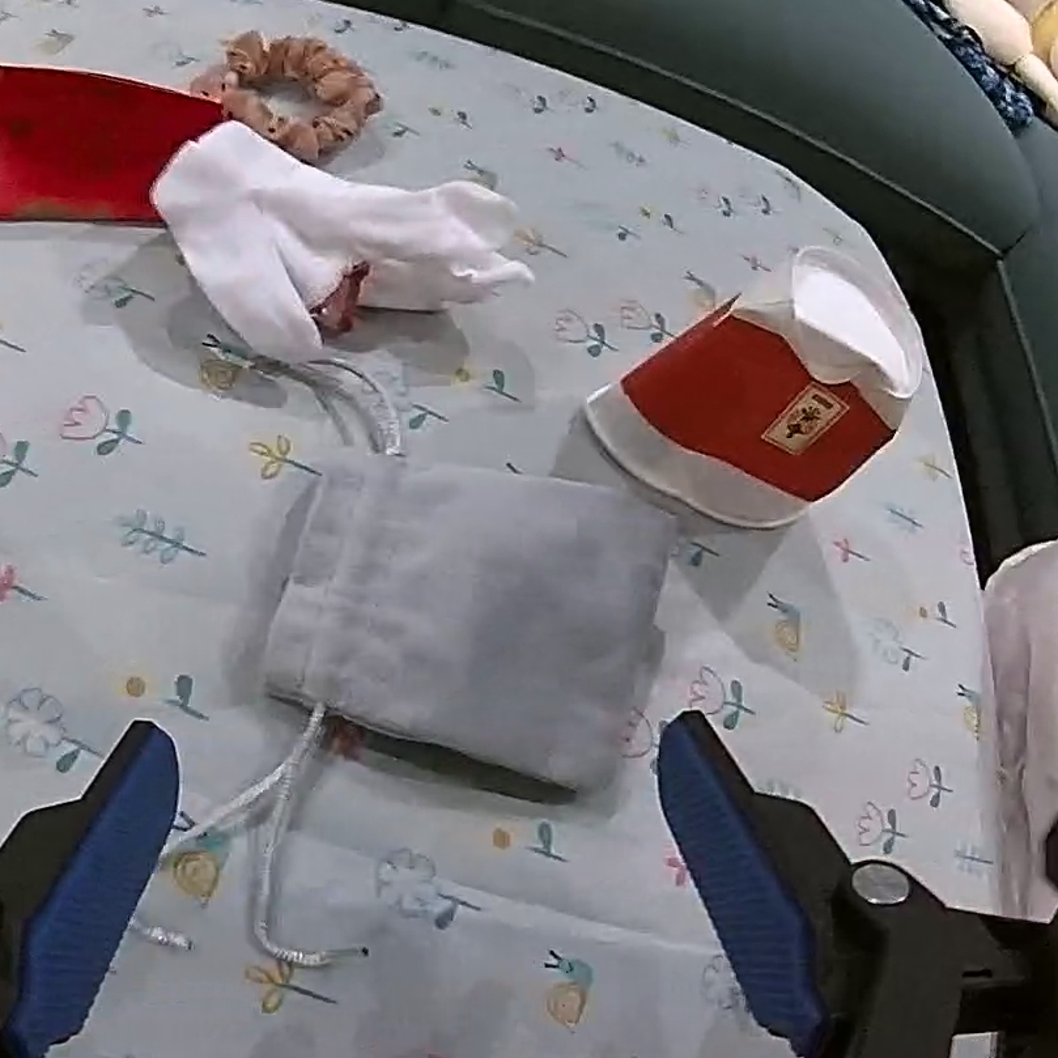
**If the lens is focused on the brown scrunchie, should I tell the photographer to turn the focus farther or nearer to sharpen the grey drawstring pouch?**
nearer

**If the picture were mirrored top-to-bottom, would the brown scrunchie then sit nearer the top edge than the grey drawstring pouch?**
no

**Is the red envelope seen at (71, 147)'s pixel column index in the image higher than the brown scrunchie's?**
no

**To slide the grey drawstring pouch away from the brown scrunchie, which way should I push it, right or left, from the camera's view?**
right

**Would the red envelope have a bigger row number than the grey drawstring pouch in an image array where row 0 is the top?**
no

**To push the grey drawstring pouch away from the red envelope, should I put my hand on the right or left side of the grey drawstring pouch, as seen from the camera?**
left

